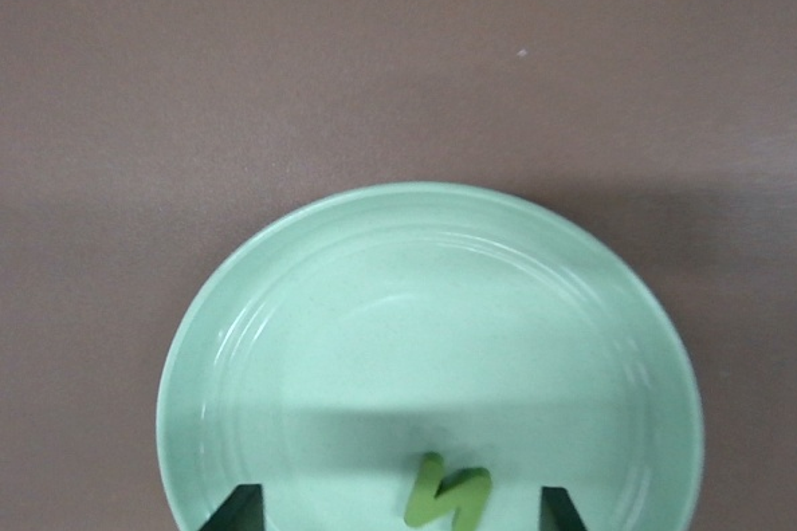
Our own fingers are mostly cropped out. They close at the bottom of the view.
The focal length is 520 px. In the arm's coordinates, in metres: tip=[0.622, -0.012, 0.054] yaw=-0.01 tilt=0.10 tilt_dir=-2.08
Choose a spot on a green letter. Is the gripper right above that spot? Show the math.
Green letter: at (463, 492)
Where the gripper would land: (414, 453)
Offset right in the picture ≈ 0.020 m
Offset up in the picture ≈ -0.013 m
Picture right, in the arm's axes = (cos(yaw), sin(yaw)) = (cos(-0.01), sin(-0.01)) = (1.000, -0.010)
Picture up, in the arm's axes = (-sin(yaw), cos(yaw)) = (0.010, 1.000)
Move = offset right × picture right + offset up × picture up = 0.020 × (1.000, -0.010) + (-0.013) × (0.010, 1.000) = (0.020, -0.013) m
Target = tip + move = (0.622, -0.012) + (0.020, -0.013) = (0.642, -0.025) m
Length of the move = √(0.020² + (-0.013)²) = 0.024 m
Lined up (within 0.02 m)? 0.024 ≥ 0.02, so no
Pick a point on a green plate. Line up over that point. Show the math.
Green plate: at (397, 323)
Where the gripper would land: (414, 453)
Offset right in the picture ≈ -0.005 m
Offset up in the picture ≈ 0.055 m
Picture right, in the arm's axes = (cos(yaw), sin(yaw)) = (cos(-0.01), sin(-0.01)) = (1.000, -0.010)
Picture up, in the arm's axes = (-sin(yaw), cos(yaw)) = (0.010, 1.000)
Move = offset right × picture right + offset up × picture up = -0.005 × (1.000, -0.010) + 0.055 × (0.010, 1.000) = (-0.004, 0.055) m
Target = tip + move = (0.622, -0.012) + (-0.004, 0.055) = (0.618, 0.043) m
Length of the move = √((-0.004)² + 0.055²) = 0.055 m
Lined up before the move (within 0.02 m)? 0.055 ≥ 0.02, so no
